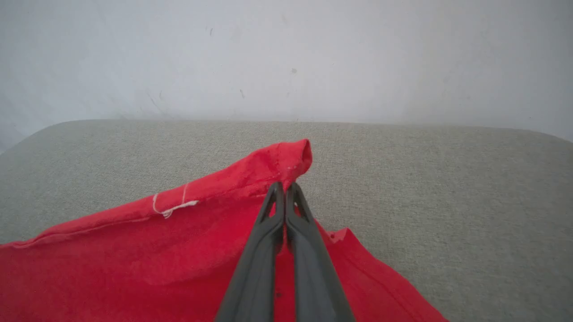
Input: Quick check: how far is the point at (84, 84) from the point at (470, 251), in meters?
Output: Roughly 0.863 meters.
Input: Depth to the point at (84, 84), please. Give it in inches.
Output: 23.1 inches or so.
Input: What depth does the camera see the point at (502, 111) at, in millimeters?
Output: 384 millimeters.
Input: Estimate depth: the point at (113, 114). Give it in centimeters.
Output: That's 64.2 centimeters.
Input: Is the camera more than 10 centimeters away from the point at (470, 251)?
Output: yes
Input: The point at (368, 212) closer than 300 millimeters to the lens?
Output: yes
